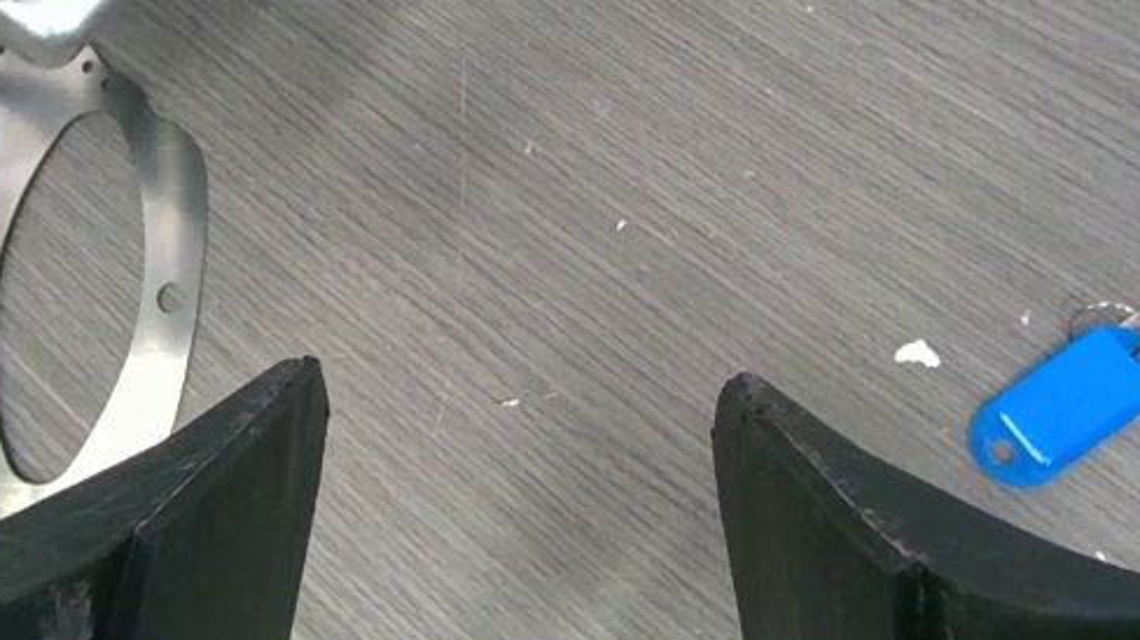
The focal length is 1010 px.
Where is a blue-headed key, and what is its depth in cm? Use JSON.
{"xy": [1087, 391], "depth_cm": 23.8}
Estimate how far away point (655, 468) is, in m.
0.261
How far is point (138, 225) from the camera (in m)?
0.307
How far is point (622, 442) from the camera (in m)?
0.264
